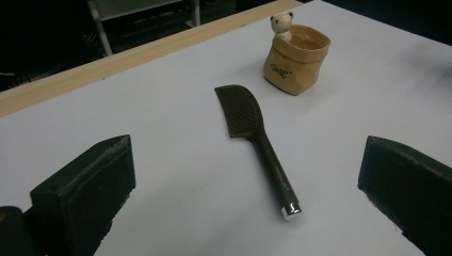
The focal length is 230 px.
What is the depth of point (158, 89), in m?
0.356
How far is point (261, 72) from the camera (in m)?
0.396
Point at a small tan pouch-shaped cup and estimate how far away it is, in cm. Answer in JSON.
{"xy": [295, 58], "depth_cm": 31.3}
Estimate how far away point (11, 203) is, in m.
0.229
